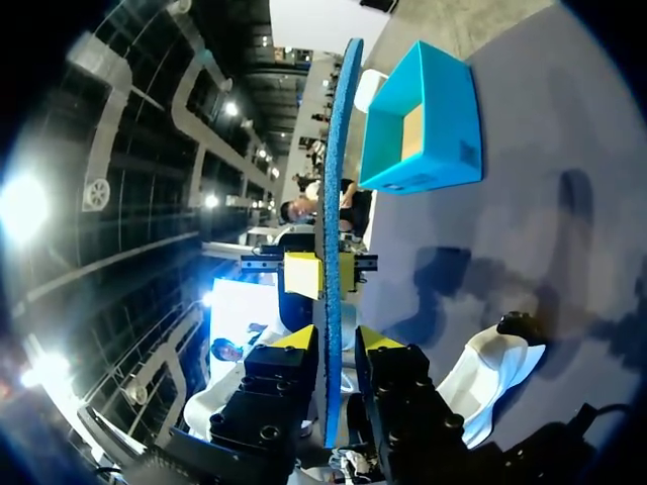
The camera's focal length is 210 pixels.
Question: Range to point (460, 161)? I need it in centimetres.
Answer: 29.7 centimetres

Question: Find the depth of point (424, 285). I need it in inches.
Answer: 19.0 inches

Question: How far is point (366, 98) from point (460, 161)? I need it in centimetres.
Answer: 162.0 centimetres

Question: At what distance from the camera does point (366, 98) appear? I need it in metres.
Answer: 1.466 metres

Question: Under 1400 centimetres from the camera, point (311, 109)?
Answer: Yes

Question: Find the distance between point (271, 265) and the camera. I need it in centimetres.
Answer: 19.3 centimetres

